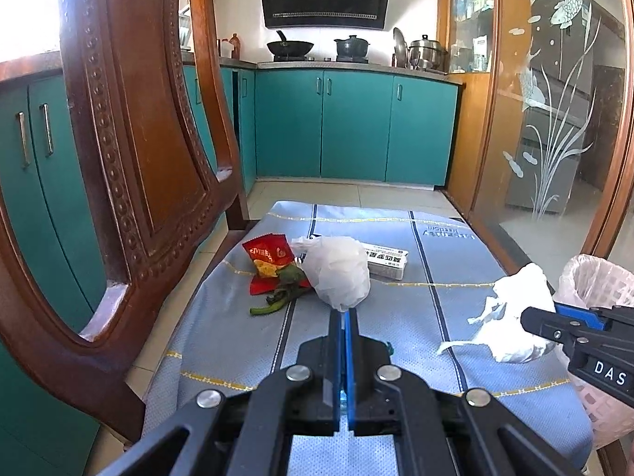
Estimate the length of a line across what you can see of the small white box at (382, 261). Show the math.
Physical size ≈ 4.0 cm
Edges: (380, 277), (386, 246)
Size in pixels = √((386 - 380)² + (277 - 246)²) = 32 px
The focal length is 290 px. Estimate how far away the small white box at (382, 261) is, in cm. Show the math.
Distance = focal length · physical size / size in pixels = 290 · 4.0 / 32 = 36.2 cm
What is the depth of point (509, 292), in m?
0.186
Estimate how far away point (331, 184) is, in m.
1.858
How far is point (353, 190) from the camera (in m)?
1.802
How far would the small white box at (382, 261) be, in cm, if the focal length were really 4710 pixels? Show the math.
Distance = focal length · physical size / size in pixels = 4710 · 4.0 / 32 = 588.8 cm
